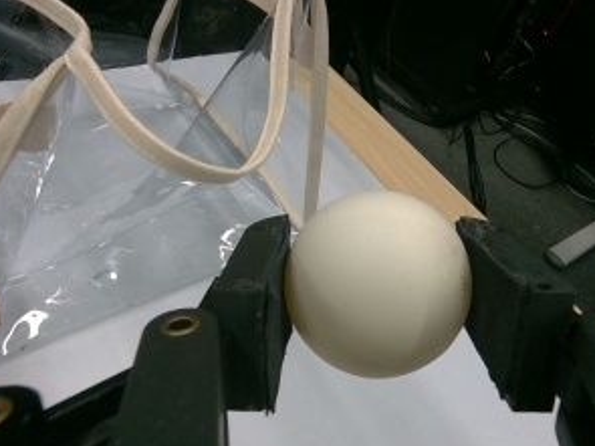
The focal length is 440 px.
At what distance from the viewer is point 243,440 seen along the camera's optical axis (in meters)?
0.266

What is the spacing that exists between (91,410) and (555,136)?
1.853m

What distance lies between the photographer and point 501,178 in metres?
1.479

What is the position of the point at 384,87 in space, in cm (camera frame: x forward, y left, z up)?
(168.3, -33.9, 52.6)

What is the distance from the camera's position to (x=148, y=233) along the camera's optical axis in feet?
1.155

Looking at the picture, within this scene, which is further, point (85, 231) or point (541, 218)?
point (541, 218)

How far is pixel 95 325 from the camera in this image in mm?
299

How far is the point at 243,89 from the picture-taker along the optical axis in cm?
24.6

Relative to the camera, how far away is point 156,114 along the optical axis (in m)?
0.443

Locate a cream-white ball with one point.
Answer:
[376,285]

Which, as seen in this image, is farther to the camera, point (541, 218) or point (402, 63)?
point (402, 63)

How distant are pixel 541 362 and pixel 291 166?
358 millimetres

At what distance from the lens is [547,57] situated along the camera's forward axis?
1.609 meters

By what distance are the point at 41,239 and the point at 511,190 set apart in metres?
1.448

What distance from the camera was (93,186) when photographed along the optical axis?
1.226 ft

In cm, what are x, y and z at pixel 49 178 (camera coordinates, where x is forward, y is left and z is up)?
(37.1, 19.8, 3.6)

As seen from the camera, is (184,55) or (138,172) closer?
(138,172)

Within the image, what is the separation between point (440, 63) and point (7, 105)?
1552mm
